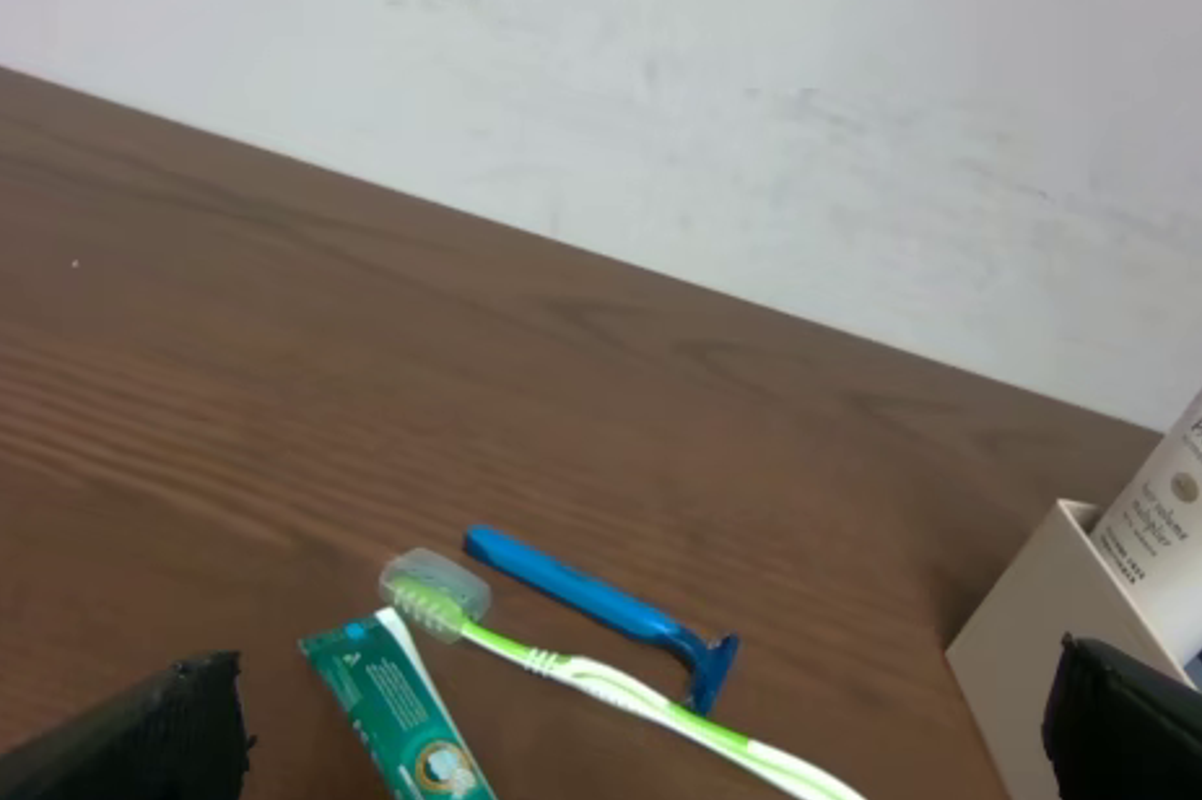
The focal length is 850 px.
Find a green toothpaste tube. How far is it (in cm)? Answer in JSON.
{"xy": [367, 661], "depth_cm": 27.1}
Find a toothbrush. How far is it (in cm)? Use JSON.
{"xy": [429, 609], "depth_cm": 29.4}
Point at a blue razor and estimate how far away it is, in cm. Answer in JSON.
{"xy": [504, 554], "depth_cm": 32.8}
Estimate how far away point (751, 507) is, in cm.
41.7
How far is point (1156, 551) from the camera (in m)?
0.28
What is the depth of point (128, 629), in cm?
26.6
